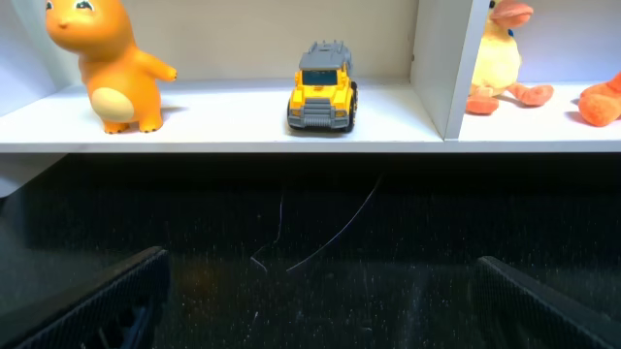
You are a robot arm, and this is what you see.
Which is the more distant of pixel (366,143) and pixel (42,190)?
Pixel (42,190).
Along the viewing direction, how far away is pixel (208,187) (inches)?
Estimated at 15.9 inches.
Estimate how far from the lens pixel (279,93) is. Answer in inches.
Estimated at 16.2 inches.
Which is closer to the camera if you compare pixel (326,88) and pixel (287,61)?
Pixel (326,88), it seems.
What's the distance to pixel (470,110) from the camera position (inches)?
Estimated at 12.5 inches.
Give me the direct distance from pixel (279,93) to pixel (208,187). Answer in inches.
I'd say 6.0 inches.
